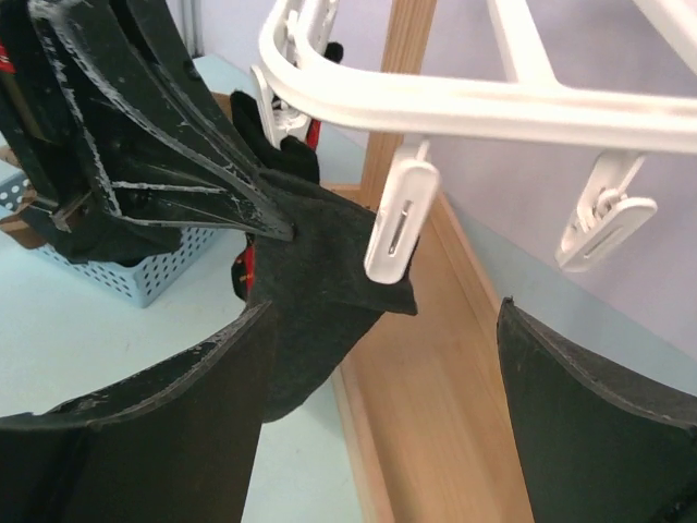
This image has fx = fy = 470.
the surface at (620,215)–the surface at (426,321) distance	48.9cm.
depth at the surface at (620,215)	16.0cm.
true distance the surface at (162,314) to the surface at (650,55)	65.7cm.
lens-to-surface at (650,55) distance	51.4cm.
point-to-point distance the surface at (646,143)–the surface at (590,374)	10.0cm.
the surface at (231,453) vs the surface at (426,321) farther	The surface at (426,321).
